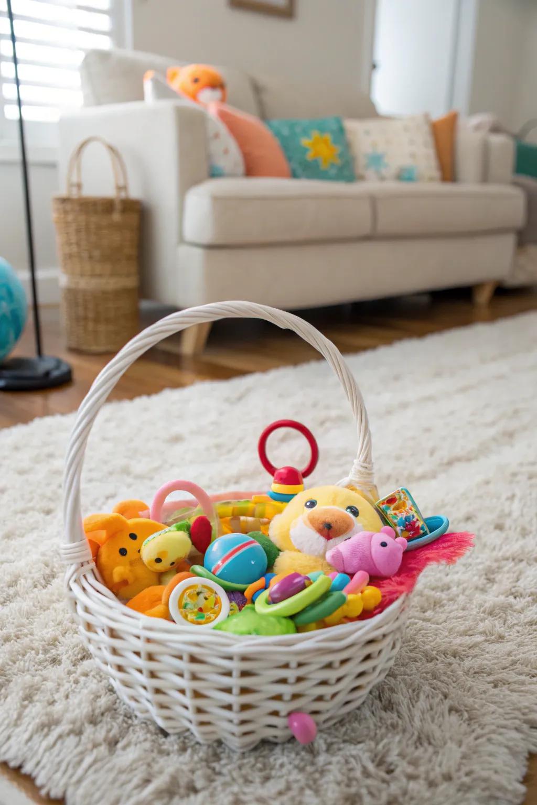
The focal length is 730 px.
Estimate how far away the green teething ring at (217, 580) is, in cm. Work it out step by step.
Opposite edges: (190, 568), (244, 591)
Physical size ≈ 6.0 cm
Size in pixels = √((244 − 190)² + (591 − 568)²) = 59 px
Depth = focal length × physical size / size in pixels = 730 × 6.0 / 59 = 74.2 cm
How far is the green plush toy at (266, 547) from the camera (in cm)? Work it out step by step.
Opposite edges: (252, 531), (271, 569)
Physical size ≈ 4.7 cm
Size in pixels = √((271 − 252)² + (569 − 531)²) = 42 px
Depth = focal length × physical size / size in pixels = 730 × 4.7 / 42 = 81.7 cm
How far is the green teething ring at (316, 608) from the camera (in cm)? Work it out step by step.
Opposite edges: (295, 625), (345, 595)
Physical size ≈ 5.2 cm
Size in pixels = √((345 − 295)² + (625 − 595)²) = 58 px
Depth = focal length × physical size / size in pixels = 730 × 5.2 / 58 = 65.4 cm
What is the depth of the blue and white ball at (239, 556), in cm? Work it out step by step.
Opposite edges: (203, 559), (267, 559)
Physical size ≈ 6.6 cm
Size in pixels = 267 − 203 = 64 px
Depth = focal length × physical size / size in pixels = 730 × 6.6 / 64 = 75.3 cm
